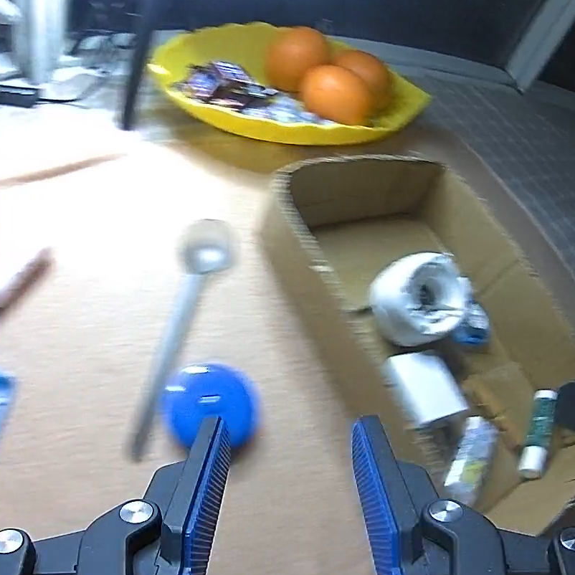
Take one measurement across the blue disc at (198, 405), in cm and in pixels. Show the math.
Actual size ≈ 5.2 cm
Opposite edges: (161, 404), (257, 407)
Apparent size = √((257 - 161)² + (407 - 404)²) = 96 px
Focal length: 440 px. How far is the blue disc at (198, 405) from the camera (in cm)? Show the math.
Depth = focal length · actual size / apparent size = 440 · 5.2 / 96 = 23.8 cm
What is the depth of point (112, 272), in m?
0.27
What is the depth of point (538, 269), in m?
0.41
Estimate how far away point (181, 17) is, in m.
0.43
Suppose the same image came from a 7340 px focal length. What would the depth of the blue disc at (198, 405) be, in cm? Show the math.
Depth = focal length · actual size / apparent size = 7340 · 5.2 / 96 = 397.6 cm
